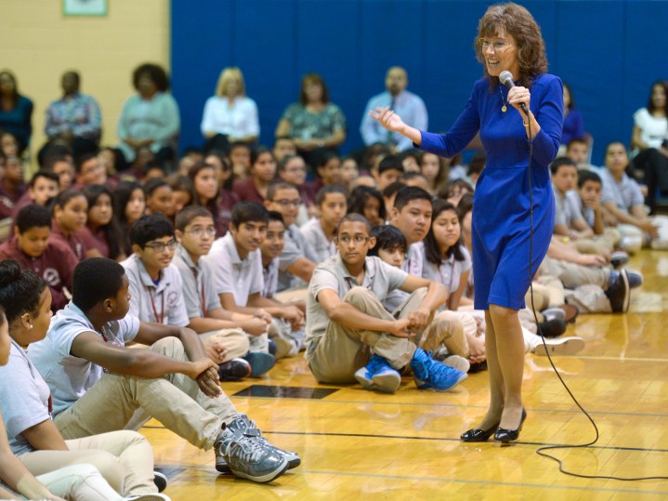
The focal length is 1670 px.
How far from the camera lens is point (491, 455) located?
5815 mm

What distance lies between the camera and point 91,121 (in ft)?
58.2

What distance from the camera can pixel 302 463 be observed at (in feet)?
18.7

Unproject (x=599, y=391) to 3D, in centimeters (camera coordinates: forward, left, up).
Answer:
(740, -117, -62)

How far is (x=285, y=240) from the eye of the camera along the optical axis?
9954mm

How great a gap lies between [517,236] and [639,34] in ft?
42.8

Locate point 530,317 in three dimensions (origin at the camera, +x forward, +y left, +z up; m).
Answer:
(9.40, -1.10, -0.38)

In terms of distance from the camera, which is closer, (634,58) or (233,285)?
(233,285)

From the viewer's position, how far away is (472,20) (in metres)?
18.7

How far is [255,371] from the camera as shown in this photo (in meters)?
7.93

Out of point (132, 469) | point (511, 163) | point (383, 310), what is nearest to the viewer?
point (132, 469)

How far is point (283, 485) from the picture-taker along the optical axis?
5329 millimetres

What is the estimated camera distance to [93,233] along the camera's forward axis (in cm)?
1000

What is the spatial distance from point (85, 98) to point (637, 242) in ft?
20.7

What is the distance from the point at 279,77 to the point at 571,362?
37.0ft

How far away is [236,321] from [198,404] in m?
2.83

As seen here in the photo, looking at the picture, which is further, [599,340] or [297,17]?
[297,17]

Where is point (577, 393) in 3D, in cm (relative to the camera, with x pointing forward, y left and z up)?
(735, -107, -63)

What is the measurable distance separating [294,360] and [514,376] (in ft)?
9.70

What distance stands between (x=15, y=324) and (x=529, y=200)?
6.47ft

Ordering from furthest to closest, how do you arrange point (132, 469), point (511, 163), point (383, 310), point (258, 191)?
point (258, 191)
point (383, 310)
point (511, 163)
point (132, 469)

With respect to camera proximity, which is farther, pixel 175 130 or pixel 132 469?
pixel 175 130

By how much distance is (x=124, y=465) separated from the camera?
4720mm
